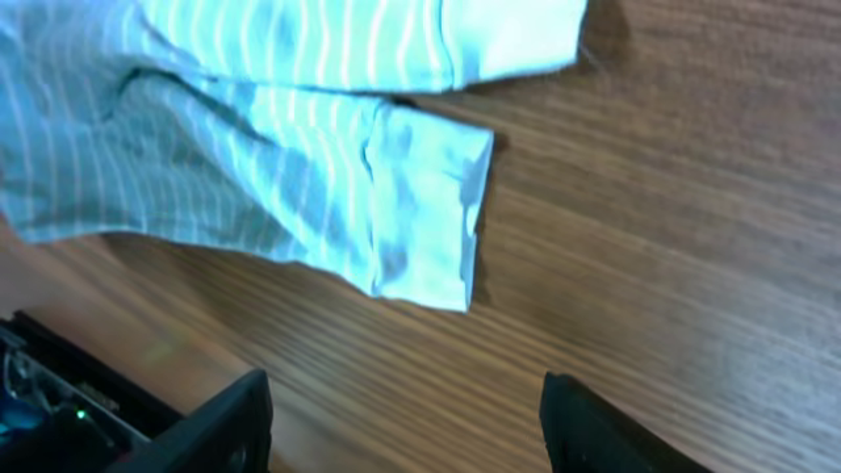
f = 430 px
Looking at the image, are the gripper's fingertips to the left or to the right of the ribbed cuff located at (509, 38)?
A: right B: left
B
In the wrist camera image, does the ribbed cuff located at (509, 38) need to be moved right or left to be at the cloth located at (191, 137)?
A: right B: left
B
So to get the ribbed cuff located at (509, 38) to the cloth located at (191, 137), are we moving it closer to the camera or farther from the camera?
A: closer B: farther
B
